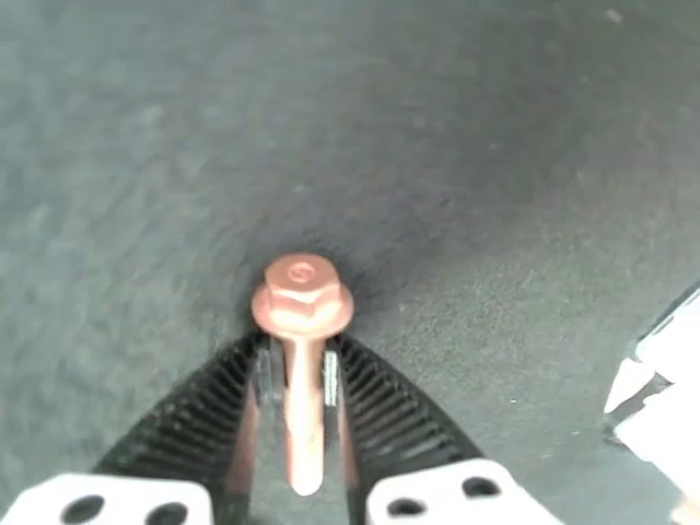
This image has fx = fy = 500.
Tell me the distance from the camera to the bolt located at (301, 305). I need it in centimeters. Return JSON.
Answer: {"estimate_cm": 11.1}
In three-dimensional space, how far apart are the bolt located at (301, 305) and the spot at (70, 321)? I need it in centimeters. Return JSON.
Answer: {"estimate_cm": 5.3}
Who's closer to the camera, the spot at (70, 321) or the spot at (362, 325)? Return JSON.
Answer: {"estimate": "spot at (70, 321)"}
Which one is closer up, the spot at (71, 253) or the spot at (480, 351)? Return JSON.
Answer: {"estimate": "spot at (71, 253)"}
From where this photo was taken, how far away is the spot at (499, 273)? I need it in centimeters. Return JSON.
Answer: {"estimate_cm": 14.8}
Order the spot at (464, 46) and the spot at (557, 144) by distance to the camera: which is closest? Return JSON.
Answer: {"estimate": "spot at (464, 46)"}
